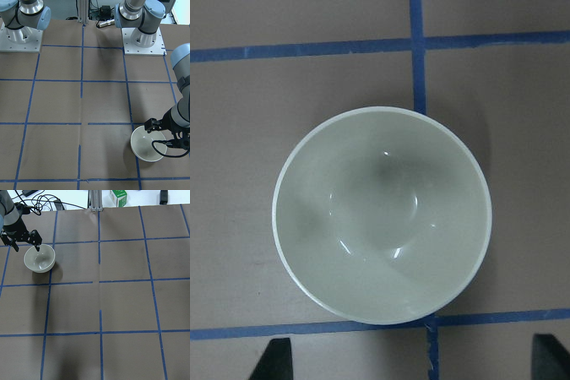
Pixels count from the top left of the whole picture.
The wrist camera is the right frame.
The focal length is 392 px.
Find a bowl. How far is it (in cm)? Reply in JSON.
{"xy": [381, 215], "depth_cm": 33.9}
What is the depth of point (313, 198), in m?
0.320
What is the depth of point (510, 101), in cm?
32.3
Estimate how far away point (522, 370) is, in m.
0.362
